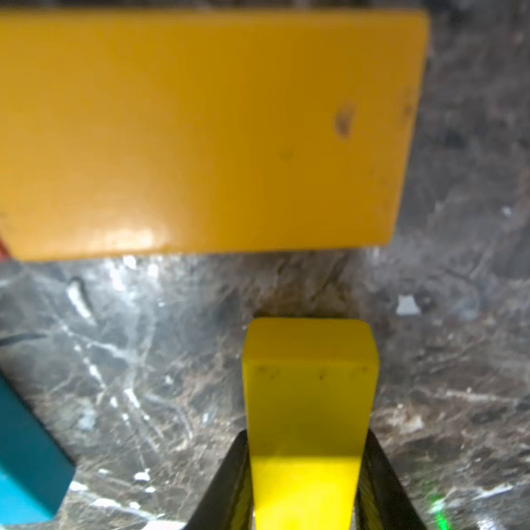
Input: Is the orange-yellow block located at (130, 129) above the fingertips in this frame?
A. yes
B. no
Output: A
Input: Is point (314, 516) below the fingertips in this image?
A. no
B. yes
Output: B
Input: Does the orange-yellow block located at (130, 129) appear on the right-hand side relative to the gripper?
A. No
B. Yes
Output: A
